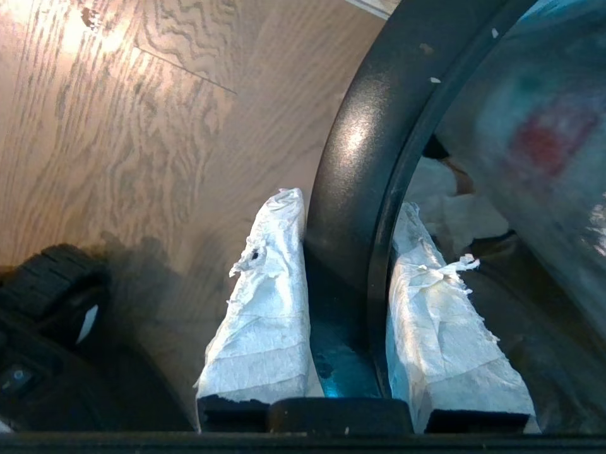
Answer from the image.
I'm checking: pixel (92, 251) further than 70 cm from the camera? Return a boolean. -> false
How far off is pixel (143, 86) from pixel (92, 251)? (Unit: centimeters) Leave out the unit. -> 22.7
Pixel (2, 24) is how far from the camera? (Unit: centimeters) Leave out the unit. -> 48.7
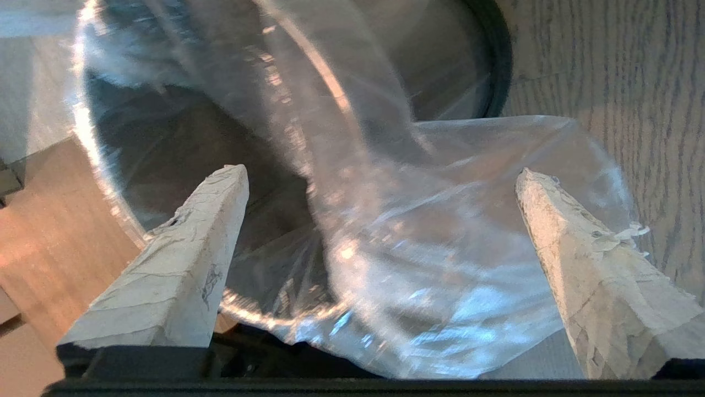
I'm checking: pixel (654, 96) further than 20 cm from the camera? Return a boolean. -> true
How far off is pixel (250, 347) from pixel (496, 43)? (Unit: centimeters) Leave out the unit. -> 51.5
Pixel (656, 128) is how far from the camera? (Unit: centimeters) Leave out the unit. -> 34.1
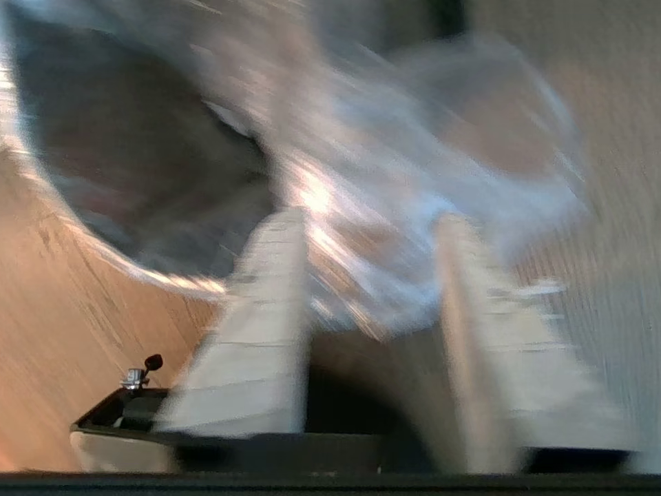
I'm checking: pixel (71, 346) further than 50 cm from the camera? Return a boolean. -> true
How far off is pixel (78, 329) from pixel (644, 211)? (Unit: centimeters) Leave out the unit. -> 101.1
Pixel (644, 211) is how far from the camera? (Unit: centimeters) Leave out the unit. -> 43.3
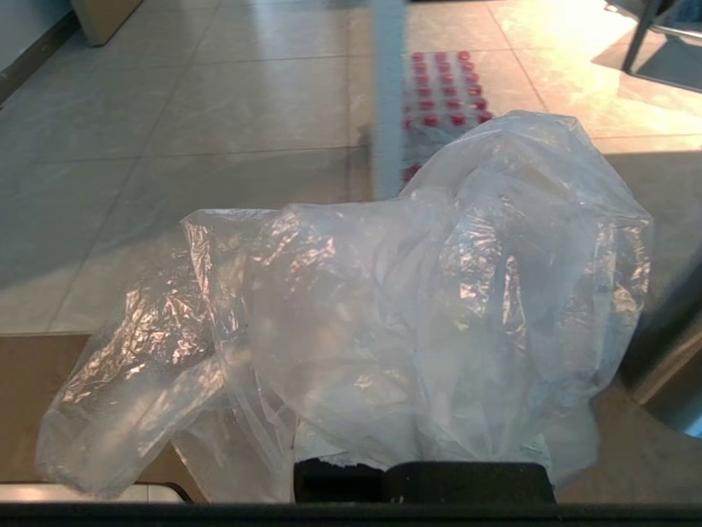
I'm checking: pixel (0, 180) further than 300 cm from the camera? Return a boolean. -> false
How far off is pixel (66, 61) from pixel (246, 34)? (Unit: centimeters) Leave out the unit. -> 72.3
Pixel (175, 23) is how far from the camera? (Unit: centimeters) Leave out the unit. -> 213.8
